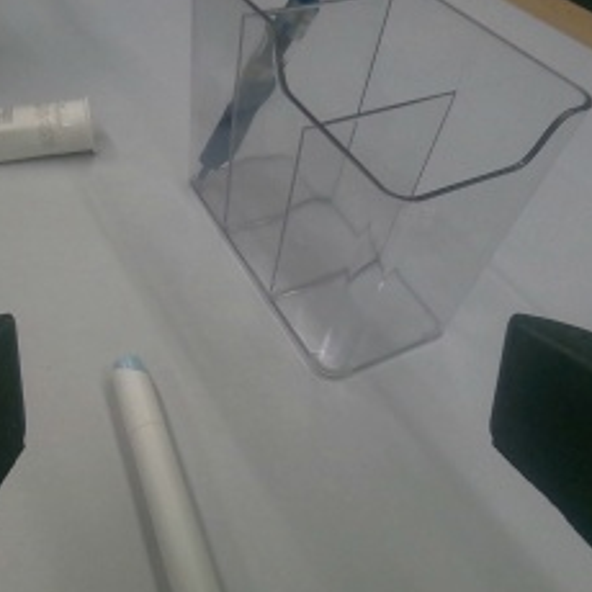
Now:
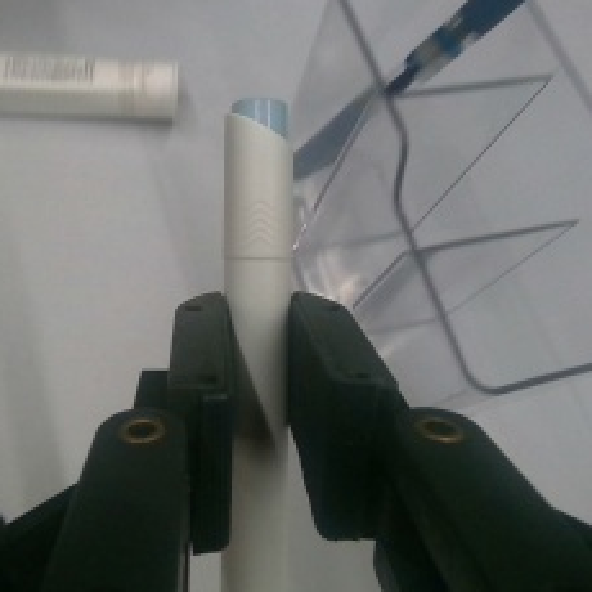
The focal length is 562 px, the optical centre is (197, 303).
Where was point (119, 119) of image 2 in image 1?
[44, 159]
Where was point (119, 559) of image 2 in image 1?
on the gripper
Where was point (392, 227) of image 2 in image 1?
[288, 111]
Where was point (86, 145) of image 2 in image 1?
[14, 182]
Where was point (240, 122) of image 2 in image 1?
moved
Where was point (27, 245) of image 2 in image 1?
out of view
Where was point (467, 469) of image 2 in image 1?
on the gripper
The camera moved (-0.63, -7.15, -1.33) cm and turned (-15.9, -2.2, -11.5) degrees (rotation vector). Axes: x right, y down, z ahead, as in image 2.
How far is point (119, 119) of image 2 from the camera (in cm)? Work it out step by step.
Same point in image 1: (44, 159)
Lens distortion: small
Corrected for the turn = (44, 159) rotated by (15.9, 2.2, 11.5) degrees = (101, -52)
Disparity in y = -52 − 119 = -171 px
Pixels from centre = -52 − 303 = -355 px
Depth = (focal length × move down − pixels from centre × move ahead) ÷ disparity = (562 × (-7.15) − (-355) × (-1.33)) ÷ (-171) = (-4018.3 − 472.15) ÷ (-171) = -4490.45 ÷ (-171) = 26.3 cm
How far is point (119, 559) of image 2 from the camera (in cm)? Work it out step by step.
Same point in image 1: it moves with the camera, so can't triangulate
Estimated depth ≈ 4.7 cm
